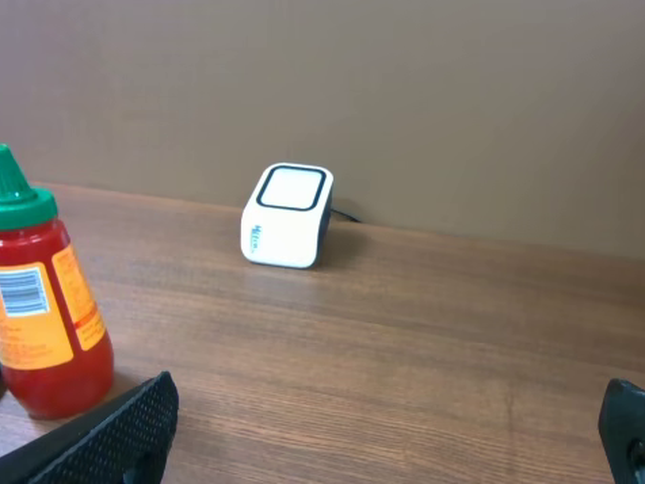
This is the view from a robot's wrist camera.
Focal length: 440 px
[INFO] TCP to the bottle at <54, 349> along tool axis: 146 mm
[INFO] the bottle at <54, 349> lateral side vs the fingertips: left
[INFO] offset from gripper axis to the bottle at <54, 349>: 210 mm left, 105 mm down
